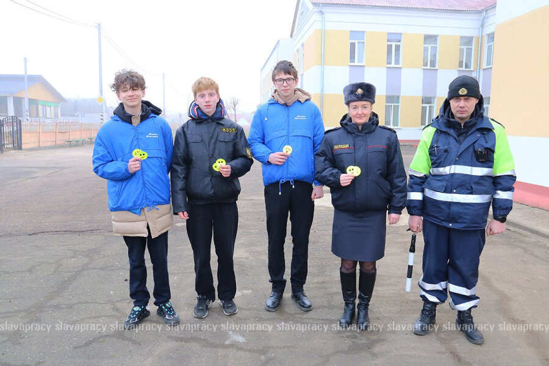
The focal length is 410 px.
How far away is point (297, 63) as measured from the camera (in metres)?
30.5

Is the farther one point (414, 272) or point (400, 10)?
point (400, 10)

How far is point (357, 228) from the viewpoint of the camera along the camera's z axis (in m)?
3.62

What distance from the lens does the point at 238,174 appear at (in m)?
3.78

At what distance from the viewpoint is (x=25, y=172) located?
46.1ft

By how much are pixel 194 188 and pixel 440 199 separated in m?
2.13

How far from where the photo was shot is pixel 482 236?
11.5 ft

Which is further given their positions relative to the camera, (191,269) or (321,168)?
(191,269)

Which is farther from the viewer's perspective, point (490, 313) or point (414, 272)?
point (414, 272)

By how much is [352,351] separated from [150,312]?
1.92 m

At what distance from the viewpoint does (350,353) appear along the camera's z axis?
324 centimetres

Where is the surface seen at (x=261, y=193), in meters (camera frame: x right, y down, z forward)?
(-0.32, 0.27, 10.52)

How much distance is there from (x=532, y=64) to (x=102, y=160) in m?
8.19

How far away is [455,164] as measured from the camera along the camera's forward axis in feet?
11.2

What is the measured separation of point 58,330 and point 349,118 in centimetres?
315

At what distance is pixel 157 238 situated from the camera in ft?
12.3

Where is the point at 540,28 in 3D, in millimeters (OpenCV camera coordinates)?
(5033, -2929, 7820)

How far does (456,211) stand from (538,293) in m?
1.85

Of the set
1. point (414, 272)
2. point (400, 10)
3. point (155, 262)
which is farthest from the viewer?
point (400, 10)

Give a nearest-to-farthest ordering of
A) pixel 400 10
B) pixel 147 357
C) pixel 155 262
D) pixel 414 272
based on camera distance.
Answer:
pixel 147 357
pixel 155 262
pixel 414 272
pixel 400 10

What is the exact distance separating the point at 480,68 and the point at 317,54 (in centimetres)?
1020

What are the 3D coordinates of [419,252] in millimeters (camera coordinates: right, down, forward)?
(2011, 961, 5730)

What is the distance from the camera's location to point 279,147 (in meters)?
3.96
